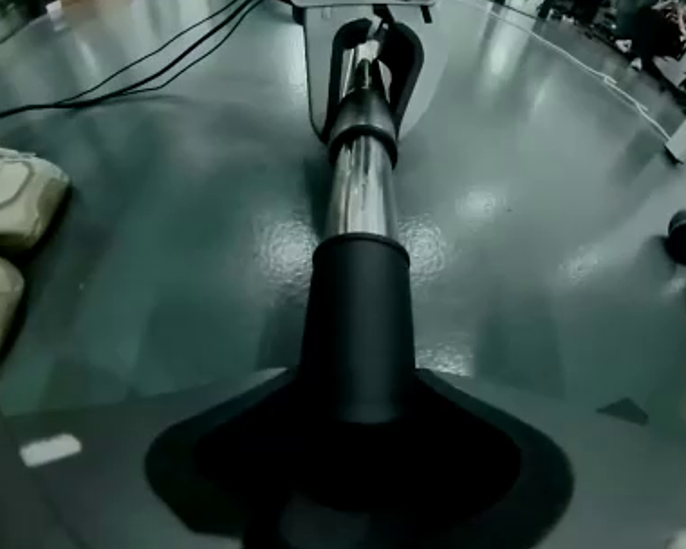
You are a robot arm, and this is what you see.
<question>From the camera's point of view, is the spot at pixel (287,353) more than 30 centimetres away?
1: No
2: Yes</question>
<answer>1</answer>
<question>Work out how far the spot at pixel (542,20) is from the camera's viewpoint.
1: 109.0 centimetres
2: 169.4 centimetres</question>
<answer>1</answer>
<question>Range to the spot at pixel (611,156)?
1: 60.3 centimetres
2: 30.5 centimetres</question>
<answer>2</answer>
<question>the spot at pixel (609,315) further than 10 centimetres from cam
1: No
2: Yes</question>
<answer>2</answer>
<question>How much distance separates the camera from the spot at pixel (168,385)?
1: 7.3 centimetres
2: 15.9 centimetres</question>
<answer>2</answer>
